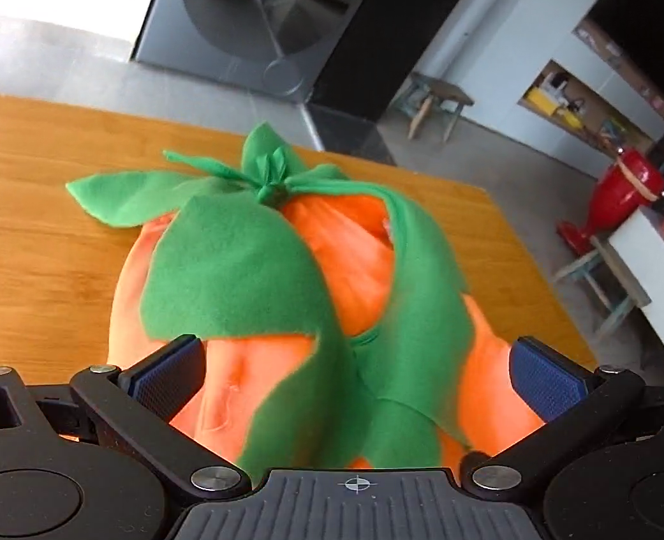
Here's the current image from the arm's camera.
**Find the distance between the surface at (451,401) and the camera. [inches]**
Around 9.0 inches.

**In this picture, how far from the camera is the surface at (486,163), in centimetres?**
Roughly 196.9 centimetres from the viewpoint.

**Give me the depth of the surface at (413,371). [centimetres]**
Estimated at 22.4 centimetres.

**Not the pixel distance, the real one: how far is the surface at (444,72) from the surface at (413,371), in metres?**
It's about 1.955 metres.

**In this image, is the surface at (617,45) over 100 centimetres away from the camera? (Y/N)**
Y

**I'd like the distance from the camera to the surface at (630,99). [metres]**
Its depth is about 2.389 metres.

